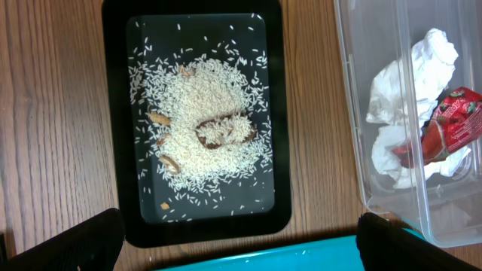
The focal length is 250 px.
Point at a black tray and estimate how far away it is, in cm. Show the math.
Location: (265, 214)
Opposite edges: (112, 124), (285, 115)
Span in pixels = √((285 − 112)² + (124 − 115)²) = 173 px
True span ≈ 20.8 cm
Depth = focal length × true span ÷ span in pixels = 250 × 20.8 ÷ 173 = 30.1 cm
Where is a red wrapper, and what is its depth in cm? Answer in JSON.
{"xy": [454, 129], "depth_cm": 30.2}
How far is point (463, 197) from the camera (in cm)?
33.0
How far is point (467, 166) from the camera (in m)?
0.343
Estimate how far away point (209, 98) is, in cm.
29.5
